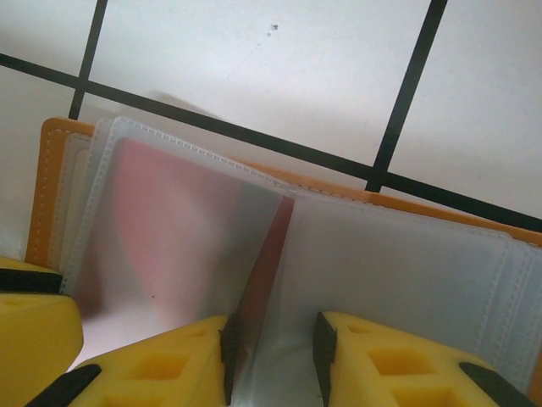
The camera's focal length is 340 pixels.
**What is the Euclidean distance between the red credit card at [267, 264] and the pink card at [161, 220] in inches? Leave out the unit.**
1.2

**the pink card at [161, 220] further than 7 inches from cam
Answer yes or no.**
no

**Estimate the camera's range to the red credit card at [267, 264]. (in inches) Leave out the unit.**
3.5

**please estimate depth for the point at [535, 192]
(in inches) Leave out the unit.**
3.3

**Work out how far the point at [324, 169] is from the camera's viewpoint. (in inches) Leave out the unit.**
3.7

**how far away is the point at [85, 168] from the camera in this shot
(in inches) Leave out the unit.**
3.9

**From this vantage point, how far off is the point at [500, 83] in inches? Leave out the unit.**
3.3

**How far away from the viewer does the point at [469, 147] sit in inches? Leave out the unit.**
3.4

